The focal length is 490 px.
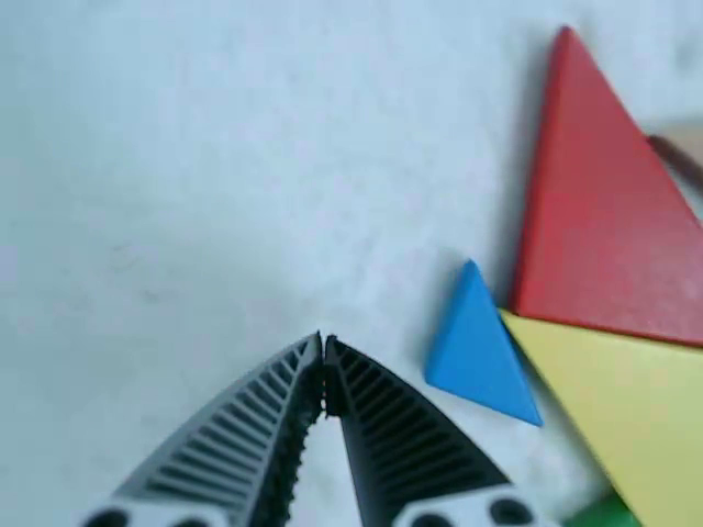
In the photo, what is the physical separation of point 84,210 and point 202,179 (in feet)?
0.111

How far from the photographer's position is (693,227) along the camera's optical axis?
0.121 metres

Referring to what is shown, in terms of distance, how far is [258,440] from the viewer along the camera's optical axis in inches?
3.55

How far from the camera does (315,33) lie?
123 mm

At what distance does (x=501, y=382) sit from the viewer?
13.1cm

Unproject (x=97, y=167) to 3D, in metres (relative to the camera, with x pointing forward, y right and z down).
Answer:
(0.132, -0.067, -0.026)

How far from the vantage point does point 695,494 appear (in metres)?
0.133

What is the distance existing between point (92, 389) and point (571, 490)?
14.2 cm

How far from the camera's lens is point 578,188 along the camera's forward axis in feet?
0.392

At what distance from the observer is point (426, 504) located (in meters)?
0.075

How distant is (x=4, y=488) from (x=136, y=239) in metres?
0.093

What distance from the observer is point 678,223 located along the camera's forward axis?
0.395 ft

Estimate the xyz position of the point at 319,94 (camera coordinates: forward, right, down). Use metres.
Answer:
(0.126, -0.008, -0.043)

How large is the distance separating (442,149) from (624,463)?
96mm

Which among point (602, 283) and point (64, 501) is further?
point (64, 501)

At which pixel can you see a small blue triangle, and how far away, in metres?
(475, 345), 0.130 metres
